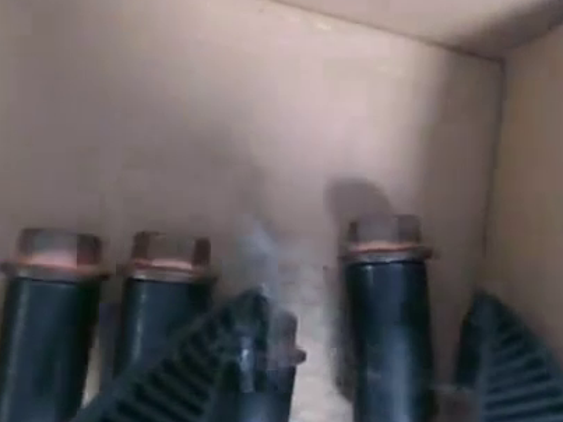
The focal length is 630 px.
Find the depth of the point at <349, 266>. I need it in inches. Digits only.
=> 5.0
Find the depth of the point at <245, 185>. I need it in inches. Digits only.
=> 6.0
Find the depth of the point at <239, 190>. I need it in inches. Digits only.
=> 5.9
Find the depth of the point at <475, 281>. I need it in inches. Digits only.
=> 5.9
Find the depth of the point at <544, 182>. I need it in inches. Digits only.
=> 5.2
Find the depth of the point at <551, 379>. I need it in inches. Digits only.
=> 3.9
